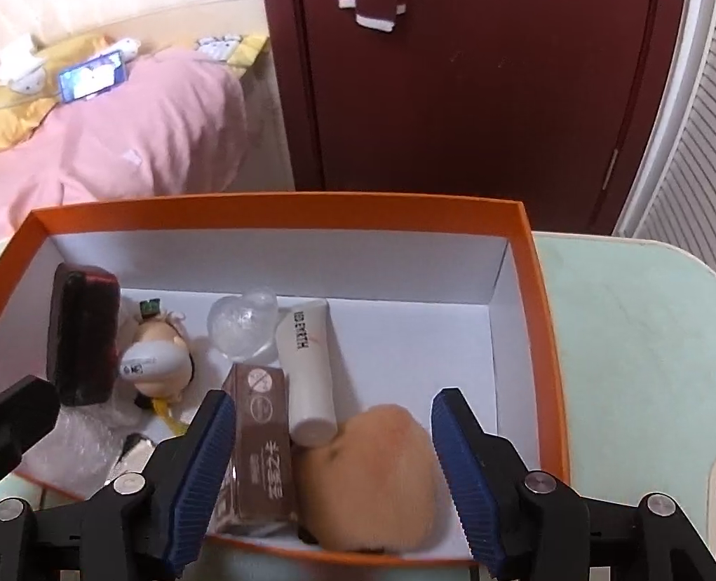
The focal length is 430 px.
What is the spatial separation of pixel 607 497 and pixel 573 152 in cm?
83.2

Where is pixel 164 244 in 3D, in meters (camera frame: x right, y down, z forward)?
(-0.091, -0.022, 0.190)

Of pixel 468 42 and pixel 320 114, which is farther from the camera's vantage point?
pixel 320 114

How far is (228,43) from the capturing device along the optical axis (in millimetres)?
699

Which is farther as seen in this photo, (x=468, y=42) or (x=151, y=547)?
(x=468, y=42)

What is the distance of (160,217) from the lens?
0.177 metres

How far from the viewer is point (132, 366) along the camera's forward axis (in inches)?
6.20

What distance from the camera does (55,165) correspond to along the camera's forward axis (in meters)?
0.499

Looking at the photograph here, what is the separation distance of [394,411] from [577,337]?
0.107 metres

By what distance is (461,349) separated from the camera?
0.631ft

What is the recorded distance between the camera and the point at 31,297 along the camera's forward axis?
180 millimetres

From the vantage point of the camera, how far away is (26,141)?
60.0 centimetres

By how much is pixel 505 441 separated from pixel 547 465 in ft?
0.098

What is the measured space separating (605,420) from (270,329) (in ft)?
0.525

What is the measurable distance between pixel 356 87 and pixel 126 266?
2.394 feet

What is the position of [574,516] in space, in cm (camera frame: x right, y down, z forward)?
(4.0, 4.1, 6.5)

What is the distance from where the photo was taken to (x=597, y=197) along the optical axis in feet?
2.828

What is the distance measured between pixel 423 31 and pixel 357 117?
0.240 m

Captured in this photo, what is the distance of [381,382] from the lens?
0.608 ft

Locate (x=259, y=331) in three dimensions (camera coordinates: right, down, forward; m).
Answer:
(-0.045, 0.019, 0.194)

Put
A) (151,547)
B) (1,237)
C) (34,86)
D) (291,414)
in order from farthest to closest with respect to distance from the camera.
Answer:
(34,86)
(1,237)
(291,414)
(151,547)

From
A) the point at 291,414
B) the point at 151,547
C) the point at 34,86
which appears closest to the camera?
the point at 151,547

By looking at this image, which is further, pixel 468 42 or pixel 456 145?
pixel 456 145
